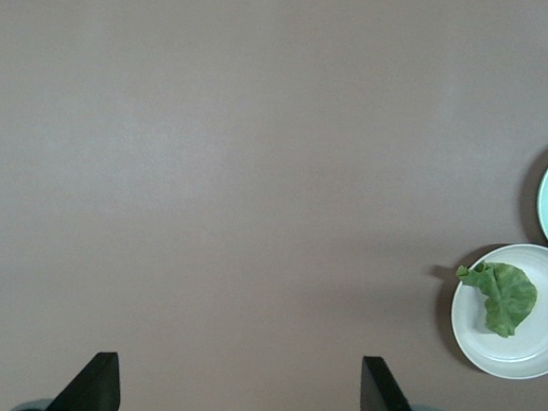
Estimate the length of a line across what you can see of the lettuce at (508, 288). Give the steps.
Actual size ≈ 7.2 cm
Edges: (484, 302), (527, 277)
Apparent size = √((527 - 484)² + (302 - 277)²) = 50 px
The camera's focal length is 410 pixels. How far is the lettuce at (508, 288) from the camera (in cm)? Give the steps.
Depth = focal length × actual size / apparent size = 410 × 7.2 / 50 = 59.0 cm
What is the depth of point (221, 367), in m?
0.624
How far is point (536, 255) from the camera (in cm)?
58.9
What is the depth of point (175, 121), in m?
0.602
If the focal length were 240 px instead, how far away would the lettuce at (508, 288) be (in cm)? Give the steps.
Depth = focal length × actual size / apparent size = 240 × 7.2 / 50 = 34.6 cm
